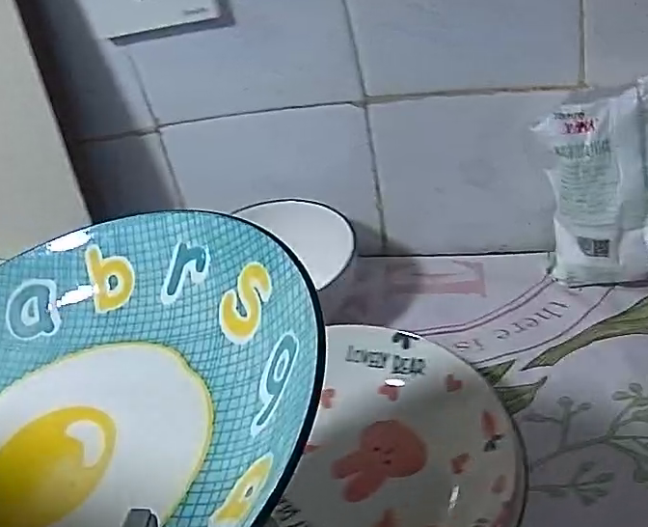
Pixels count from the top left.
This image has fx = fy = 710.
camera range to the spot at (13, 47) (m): 0.430
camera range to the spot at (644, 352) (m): 0.438
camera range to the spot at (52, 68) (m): 0.447
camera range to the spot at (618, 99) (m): 0.423
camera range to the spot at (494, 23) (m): 0.432
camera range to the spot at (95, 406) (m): 0.200
